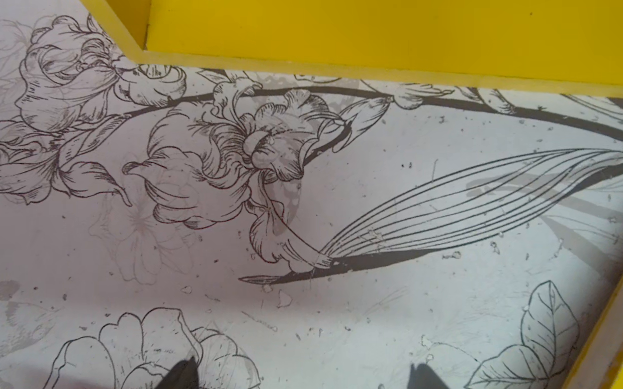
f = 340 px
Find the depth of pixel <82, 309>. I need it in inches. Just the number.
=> 6.4
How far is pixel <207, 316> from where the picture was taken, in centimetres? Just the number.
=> 16.5
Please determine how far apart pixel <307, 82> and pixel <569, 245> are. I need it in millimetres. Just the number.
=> 160
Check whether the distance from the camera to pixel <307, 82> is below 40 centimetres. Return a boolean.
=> true
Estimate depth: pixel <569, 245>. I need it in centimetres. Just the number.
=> 18.0
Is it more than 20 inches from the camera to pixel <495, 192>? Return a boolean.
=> false
